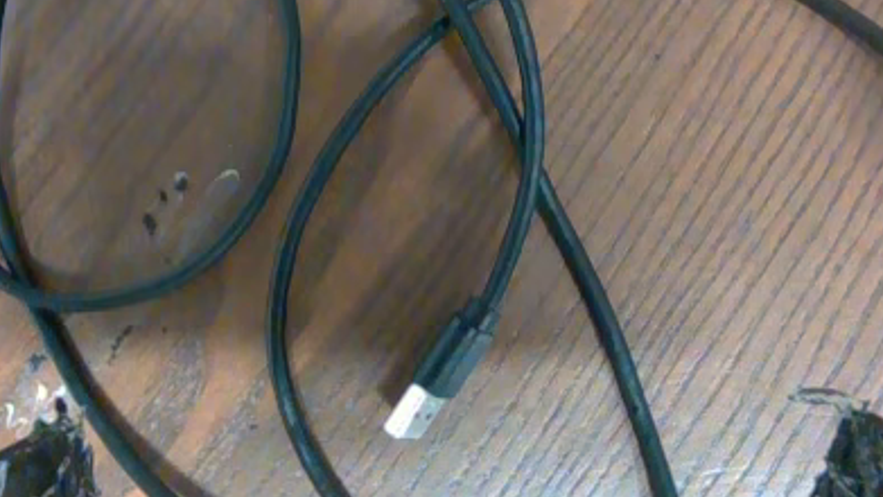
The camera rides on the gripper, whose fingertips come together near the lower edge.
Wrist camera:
Depth estimate for the plug seen at (x=452, y=360), please.
[a] 295 mm
[b] 544 mm
[c] 160 mm
Answer: c
How far is the plug seen at (x=452, y=360) displaced sideways from the gripper fingers?
Answer: right by 2 mm
